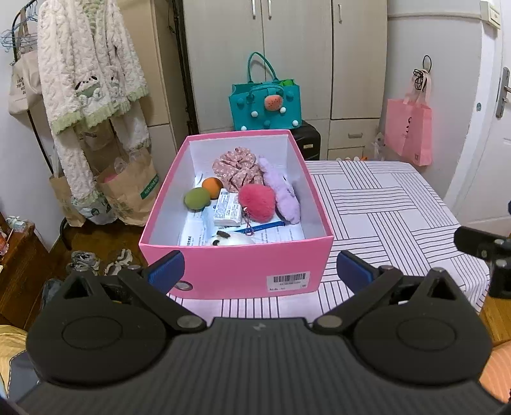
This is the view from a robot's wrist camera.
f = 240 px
<question>If a lid made to fit the pink box near (242, 271) were put over the red pompom, would it be too small?</question>
<answer>No</answer>
<question>Suppose a drawer is sized exactly for the pink box near (242, 271). Could the red pompom go in it?</question>
<answer>Yes</answer>
